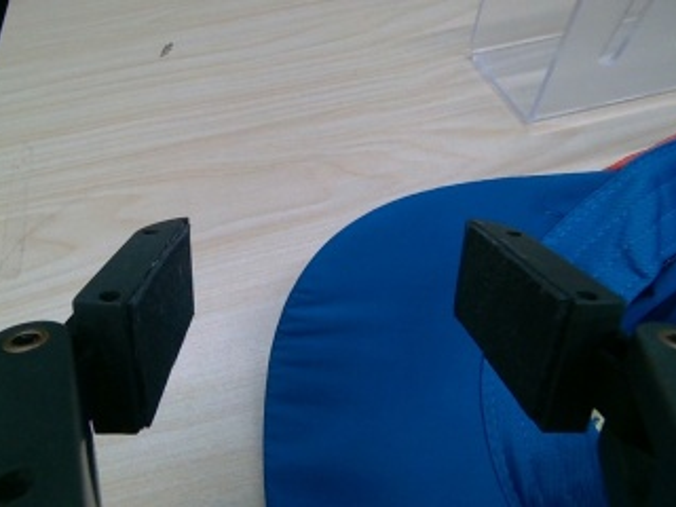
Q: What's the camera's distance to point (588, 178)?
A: 15.6 centimeters
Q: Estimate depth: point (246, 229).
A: 20.0 centimeters
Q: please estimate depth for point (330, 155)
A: 22.7 centimeters
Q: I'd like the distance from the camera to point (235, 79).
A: 26.3 centimeters
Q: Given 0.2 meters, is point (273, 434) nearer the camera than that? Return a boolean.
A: true
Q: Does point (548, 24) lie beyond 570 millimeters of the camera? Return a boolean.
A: false
